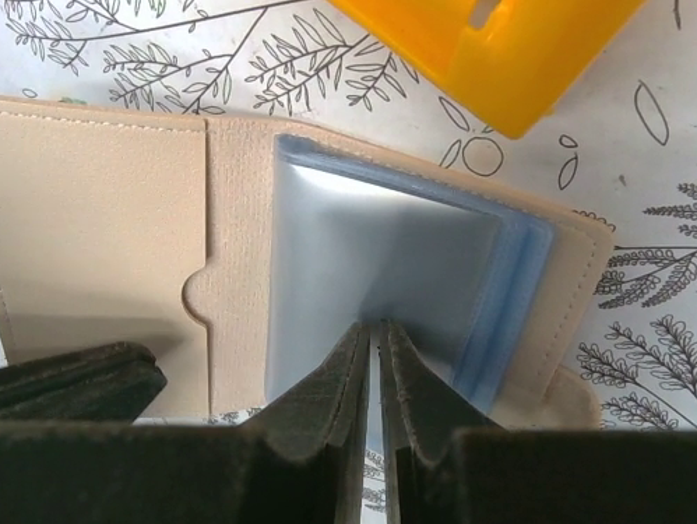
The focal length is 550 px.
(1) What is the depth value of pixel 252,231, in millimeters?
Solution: 154
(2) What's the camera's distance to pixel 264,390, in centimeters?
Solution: 19.1
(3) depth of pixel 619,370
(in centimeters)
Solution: 13.2
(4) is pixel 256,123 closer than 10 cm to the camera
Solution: No.
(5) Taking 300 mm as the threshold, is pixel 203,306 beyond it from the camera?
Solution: No.
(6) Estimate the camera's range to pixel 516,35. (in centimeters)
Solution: 6.0
